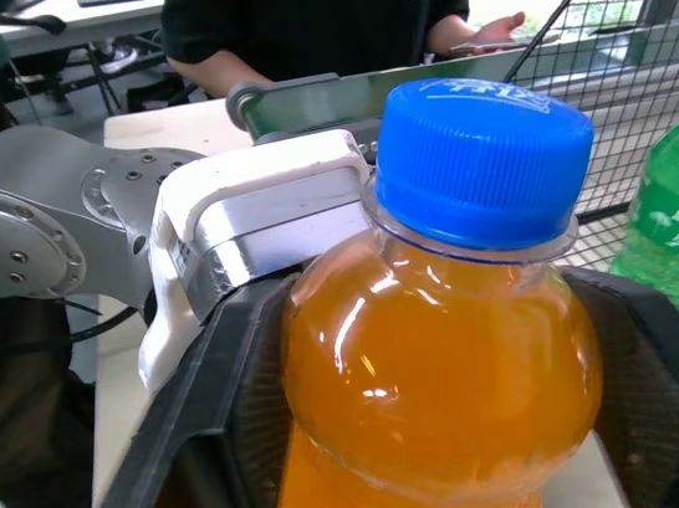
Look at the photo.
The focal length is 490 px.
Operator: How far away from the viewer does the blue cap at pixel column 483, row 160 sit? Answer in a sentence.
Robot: In this image, the depth of the blue cap at pixel column 483, row 160 is roughly 5.8 centimeters.
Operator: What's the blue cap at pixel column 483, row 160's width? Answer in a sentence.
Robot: A grasp on the blue cap at pixel column 483, row 160 requires a jaw opening of about 2.7 centimeters.
